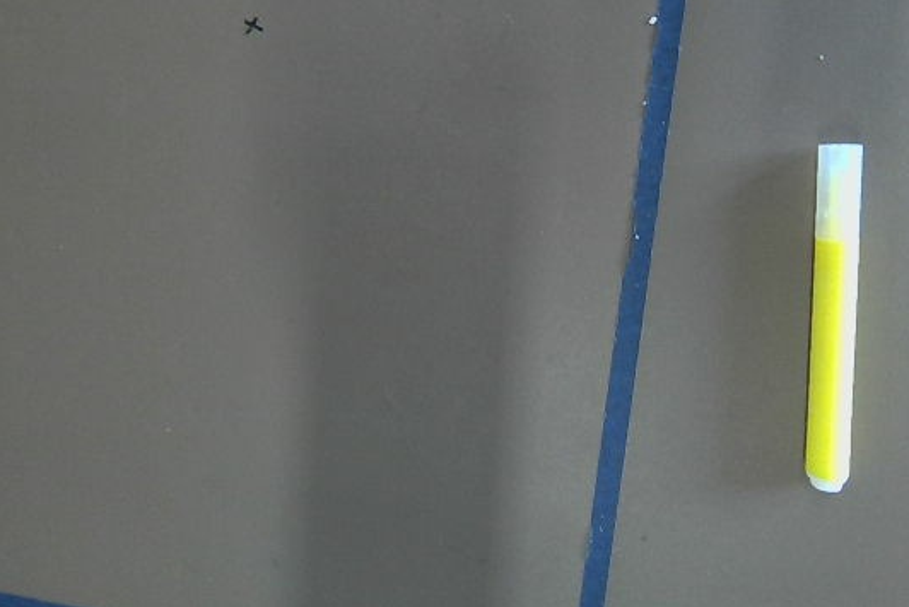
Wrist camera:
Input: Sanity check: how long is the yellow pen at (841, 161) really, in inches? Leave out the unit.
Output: 5.2
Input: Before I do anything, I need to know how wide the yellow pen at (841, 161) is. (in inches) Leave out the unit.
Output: 0.6
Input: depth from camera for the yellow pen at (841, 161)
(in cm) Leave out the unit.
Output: 29.1
